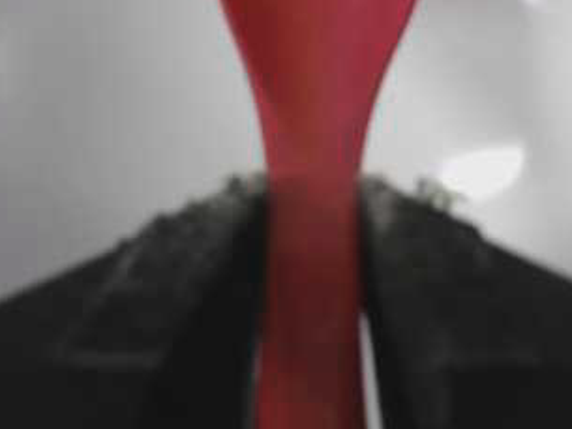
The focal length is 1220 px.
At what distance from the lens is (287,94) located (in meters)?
0.173

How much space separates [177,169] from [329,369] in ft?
0.309

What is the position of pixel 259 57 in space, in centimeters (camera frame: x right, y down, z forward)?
(-0.4, -2.3, 17.5)

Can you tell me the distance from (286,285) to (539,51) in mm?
89

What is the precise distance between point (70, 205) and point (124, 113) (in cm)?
2.1

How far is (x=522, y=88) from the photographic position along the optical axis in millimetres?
230

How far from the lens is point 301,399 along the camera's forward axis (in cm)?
15.7

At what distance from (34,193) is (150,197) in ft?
0.078

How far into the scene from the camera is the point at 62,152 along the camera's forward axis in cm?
23.3

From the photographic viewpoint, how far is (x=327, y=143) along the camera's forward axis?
0.557ft

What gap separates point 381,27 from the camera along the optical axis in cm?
17.6

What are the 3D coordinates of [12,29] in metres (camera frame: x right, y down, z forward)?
(-0.050, -0.034, 0.221)

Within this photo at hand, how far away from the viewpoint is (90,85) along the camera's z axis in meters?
0.235

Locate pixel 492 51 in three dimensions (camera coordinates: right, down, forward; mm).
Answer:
(40, -31, 232)

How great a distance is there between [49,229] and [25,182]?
10mm

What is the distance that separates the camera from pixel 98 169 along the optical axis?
0.780 ft

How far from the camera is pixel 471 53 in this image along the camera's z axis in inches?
9.19
